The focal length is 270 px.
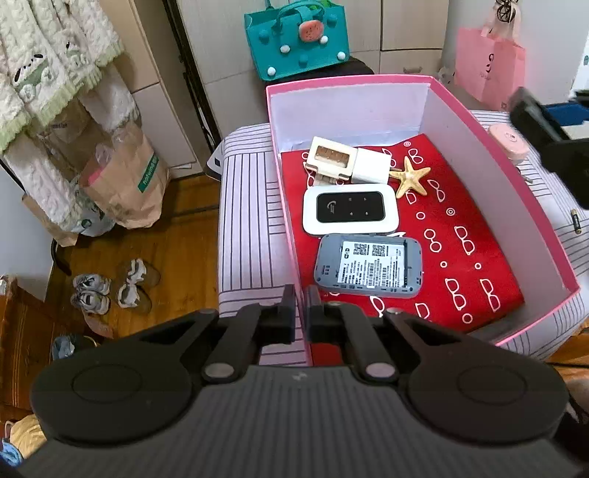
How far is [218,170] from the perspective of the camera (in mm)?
469

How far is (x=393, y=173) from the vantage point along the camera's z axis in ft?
0.961

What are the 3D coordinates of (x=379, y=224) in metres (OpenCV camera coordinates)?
(0.080, -0.003, 0.261)

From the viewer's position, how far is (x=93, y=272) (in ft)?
3.432

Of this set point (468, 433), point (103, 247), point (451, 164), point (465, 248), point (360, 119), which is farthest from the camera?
point (103, 247)

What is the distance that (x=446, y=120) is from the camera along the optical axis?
0.270 meters

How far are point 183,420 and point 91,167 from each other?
1.097 metres

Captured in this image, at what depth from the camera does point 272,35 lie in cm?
62.3

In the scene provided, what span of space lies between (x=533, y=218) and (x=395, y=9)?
1031 millimetres

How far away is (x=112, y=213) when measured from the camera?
0.841 metres

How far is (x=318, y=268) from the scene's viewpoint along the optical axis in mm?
244

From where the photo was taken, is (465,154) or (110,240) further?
(110,240)

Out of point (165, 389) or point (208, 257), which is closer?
point (165, 389)

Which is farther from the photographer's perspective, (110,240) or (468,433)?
(110,240)

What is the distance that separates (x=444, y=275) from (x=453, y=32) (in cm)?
120.2

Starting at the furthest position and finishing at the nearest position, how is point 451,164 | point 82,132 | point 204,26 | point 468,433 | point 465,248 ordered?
point 82,132 → point 204,26 → point 451,164 → point 465,248 → point 468,433

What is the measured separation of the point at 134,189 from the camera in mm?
845

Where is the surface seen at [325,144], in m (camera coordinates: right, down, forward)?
(0.030, -0.091, 0.289)

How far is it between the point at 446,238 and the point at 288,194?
17.3 cm

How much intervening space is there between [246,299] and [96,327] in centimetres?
96.2

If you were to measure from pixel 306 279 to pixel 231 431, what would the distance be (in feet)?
0.665

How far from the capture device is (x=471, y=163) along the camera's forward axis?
0.803 ft

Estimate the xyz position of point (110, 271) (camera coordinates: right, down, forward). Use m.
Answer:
(-0.865, 0.201, 1.041)
